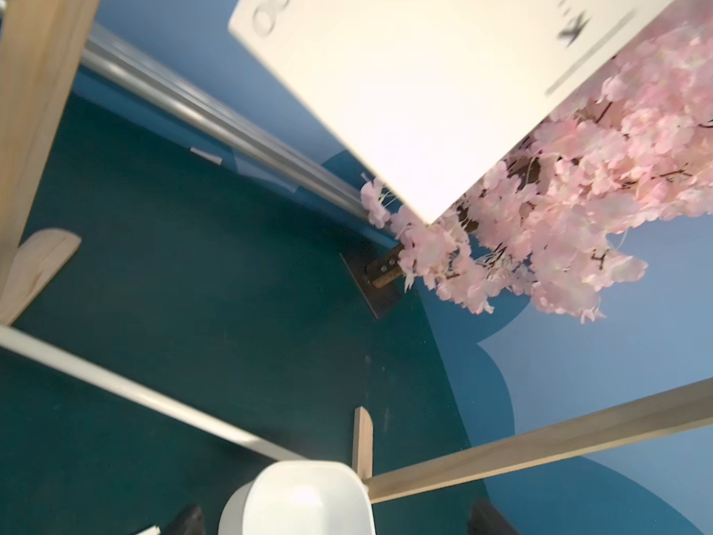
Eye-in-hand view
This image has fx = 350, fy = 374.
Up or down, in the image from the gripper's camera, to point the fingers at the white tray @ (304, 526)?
down
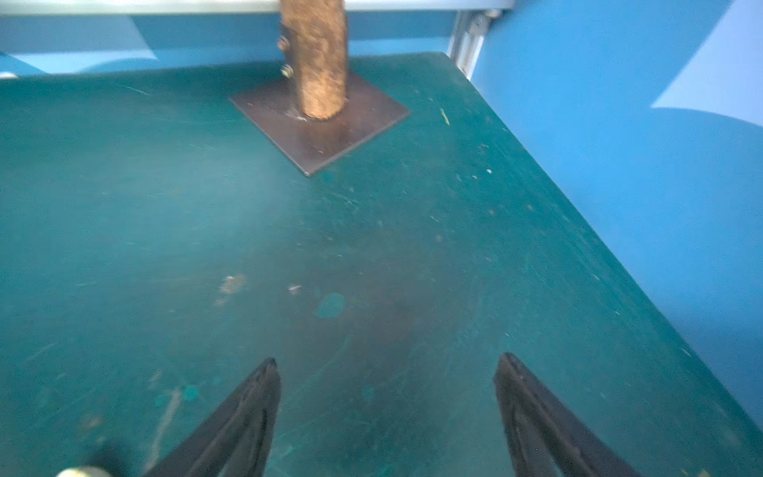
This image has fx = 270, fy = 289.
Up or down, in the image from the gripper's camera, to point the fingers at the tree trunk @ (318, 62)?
up
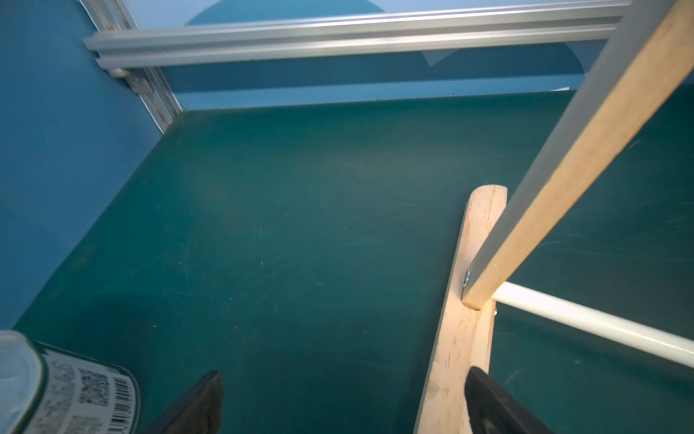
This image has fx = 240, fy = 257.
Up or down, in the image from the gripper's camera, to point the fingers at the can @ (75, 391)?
down
